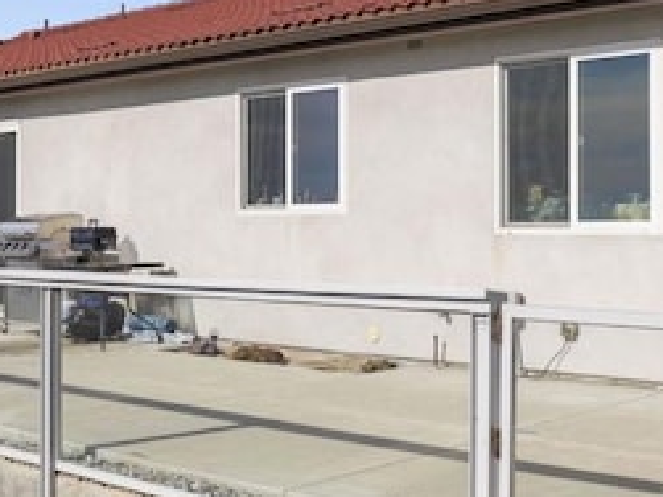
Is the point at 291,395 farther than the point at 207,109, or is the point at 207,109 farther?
the point at 207,109

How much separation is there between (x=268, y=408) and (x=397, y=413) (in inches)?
37.7

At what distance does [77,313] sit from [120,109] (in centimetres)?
597

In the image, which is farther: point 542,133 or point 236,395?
point 542,133

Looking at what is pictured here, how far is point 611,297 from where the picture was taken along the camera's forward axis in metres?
7.80

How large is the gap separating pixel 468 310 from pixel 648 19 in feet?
14.7

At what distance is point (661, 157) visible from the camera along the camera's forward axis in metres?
7.53

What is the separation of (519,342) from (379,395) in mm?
1850

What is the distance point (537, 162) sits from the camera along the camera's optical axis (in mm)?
8151

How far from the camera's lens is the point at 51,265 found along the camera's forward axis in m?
10.3

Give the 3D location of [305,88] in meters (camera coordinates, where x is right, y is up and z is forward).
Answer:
(-0.24, 1.39, 9.51)

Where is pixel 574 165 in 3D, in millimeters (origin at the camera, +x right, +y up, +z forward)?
(1680, 587, 7942)

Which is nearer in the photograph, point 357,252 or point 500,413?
point 500,413

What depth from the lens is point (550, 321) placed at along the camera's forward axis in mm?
3671

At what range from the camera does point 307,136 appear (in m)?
9.53

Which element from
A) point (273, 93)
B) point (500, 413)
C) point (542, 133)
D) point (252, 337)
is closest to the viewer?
point (500, 413)

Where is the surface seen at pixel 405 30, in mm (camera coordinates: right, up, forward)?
(562, 1698, 8630)

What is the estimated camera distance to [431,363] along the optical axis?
4.78m

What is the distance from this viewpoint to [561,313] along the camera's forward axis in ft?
11.9

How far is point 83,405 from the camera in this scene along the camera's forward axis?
210 inches

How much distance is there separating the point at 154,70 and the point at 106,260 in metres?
1.92

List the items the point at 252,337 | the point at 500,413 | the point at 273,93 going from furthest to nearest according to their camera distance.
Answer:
the point at 273,93
the point at 252,337
the point at 500,413

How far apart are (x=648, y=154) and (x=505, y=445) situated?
4.32 metres
